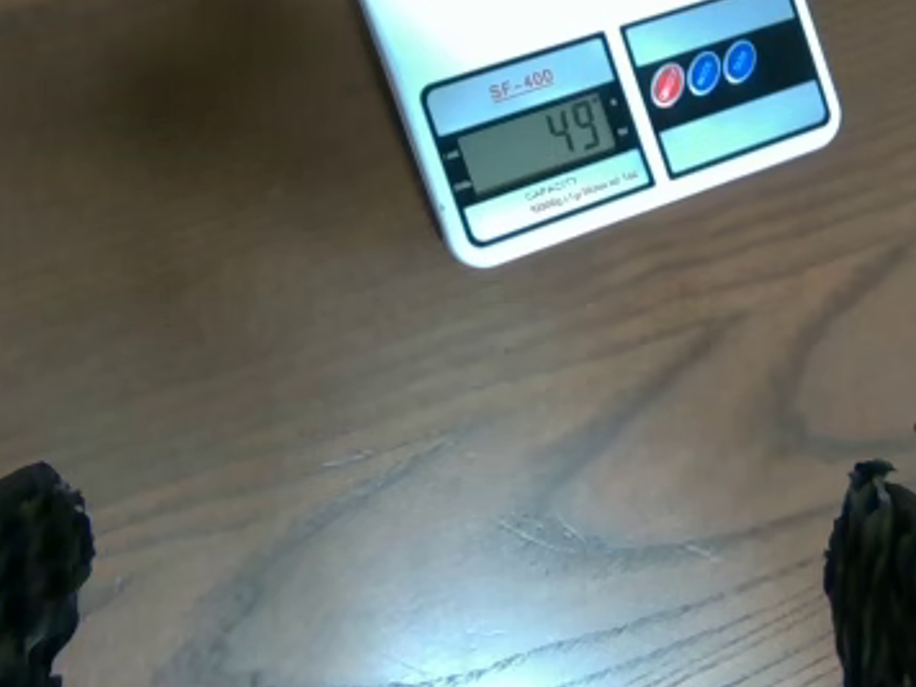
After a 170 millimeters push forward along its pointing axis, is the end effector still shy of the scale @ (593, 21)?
yes

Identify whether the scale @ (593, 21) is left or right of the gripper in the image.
Right, no doubt.

